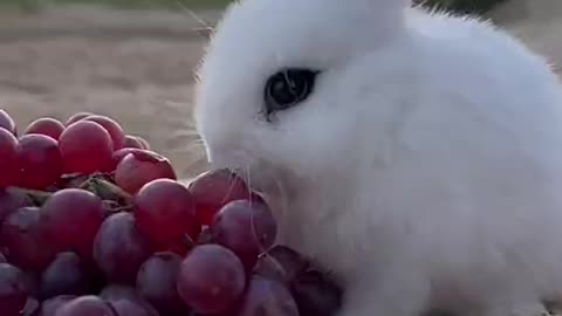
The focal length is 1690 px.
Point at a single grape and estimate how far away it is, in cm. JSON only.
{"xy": [121, 248], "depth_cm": 53.4}
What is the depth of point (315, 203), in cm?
59.7
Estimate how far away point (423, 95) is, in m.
0.594
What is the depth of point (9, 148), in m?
0.563
